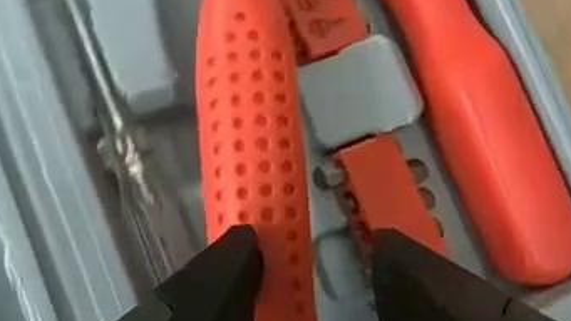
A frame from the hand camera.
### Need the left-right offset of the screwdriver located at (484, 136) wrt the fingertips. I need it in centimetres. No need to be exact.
right by 4 centimetres

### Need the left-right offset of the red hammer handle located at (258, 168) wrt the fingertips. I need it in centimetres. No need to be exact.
left by 1 centimetre

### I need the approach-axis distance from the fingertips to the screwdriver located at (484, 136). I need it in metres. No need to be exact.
0.03 metres

